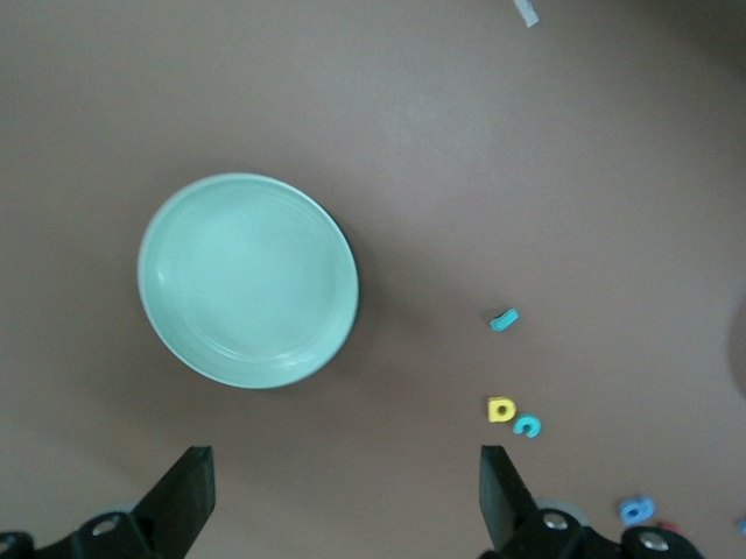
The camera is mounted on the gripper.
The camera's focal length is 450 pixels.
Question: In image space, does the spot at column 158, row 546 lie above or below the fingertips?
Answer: Below.

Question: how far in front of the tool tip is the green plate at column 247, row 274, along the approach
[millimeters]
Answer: 262 mm.

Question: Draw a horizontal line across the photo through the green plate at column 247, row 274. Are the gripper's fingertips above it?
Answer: No.

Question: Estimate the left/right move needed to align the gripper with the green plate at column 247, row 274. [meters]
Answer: Left 0.110 m.

